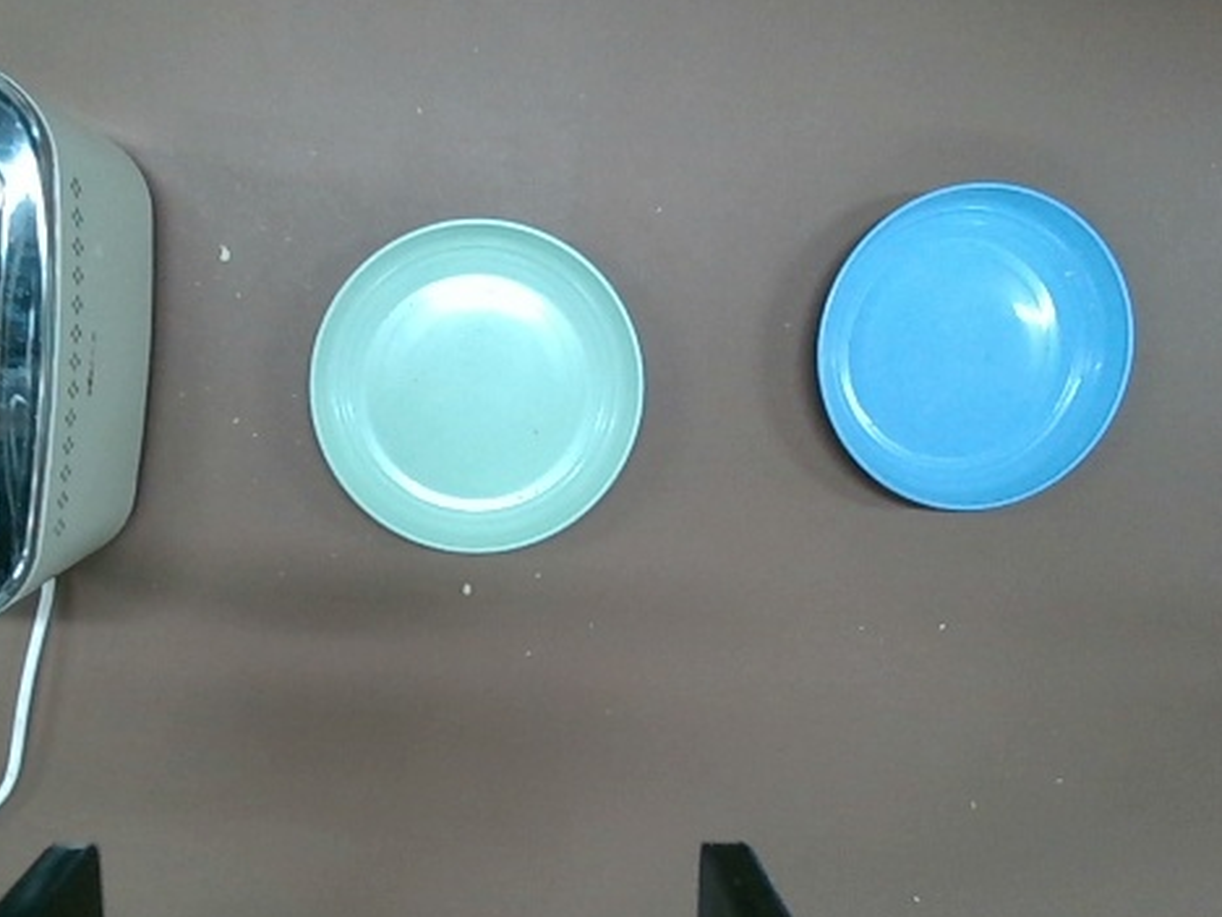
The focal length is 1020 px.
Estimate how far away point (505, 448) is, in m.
0.629
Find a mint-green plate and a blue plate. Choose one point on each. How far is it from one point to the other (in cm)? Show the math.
Mint-green plate: at (473, 372), depth ≈ 62.3 cm
Blue plate: at (977, 314), depth ≈ 62.7 cm
Offset across the image ≈ 31.6 cm
Depth offset = 62.7 - 62.3 = 0.4 cm
Distance = √(offset across the image² + depth offset²) = √(31.6² + 0.4²) = 31.6 cm
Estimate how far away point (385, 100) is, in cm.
60.6
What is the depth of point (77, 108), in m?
0.599
